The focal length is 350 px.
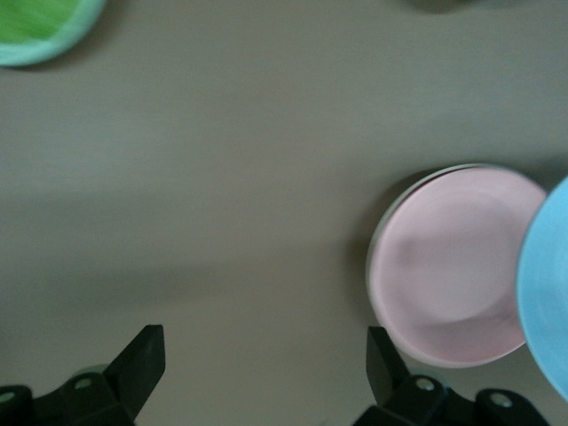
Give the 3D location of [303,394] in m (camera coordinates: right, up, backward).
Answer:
(0.018, -0.196, -0.378)

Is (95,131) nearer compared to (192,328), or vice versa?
(95,131)

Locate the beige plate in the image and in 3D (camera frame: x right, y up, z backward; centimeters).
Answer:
[371, 259], at (8.0, -4.0, -32.5)

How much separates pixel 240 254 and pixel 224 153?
0.334ft

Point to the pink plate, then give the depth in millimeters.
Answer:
(453, 267), 347 millimeters

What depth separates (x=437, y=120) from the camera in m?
0.34

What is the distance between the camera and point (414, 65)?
0.33 meters

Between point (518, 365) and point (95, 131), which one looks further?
point (518, 365)

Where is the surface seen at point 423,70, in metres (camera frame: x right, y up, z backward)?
(0.133, 0.142, -0.331)

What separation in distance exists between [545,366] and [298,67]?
1.058 ft

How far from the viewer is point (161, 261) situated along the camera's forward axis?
345mm

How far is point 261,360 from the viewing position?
368 millimetres

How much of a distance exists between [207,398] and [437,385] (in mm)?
333

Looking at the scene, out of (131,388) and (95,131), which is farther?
(95,131)

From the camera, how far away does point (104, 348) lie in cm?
35.5

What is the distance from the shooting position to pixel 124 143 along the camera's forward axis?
325 millimetres

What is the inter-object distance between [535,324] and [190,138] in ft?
1.10

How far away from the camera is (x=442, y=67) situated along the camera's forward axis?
33.2 cm

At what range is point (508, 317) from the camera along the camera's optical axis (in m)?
0.35
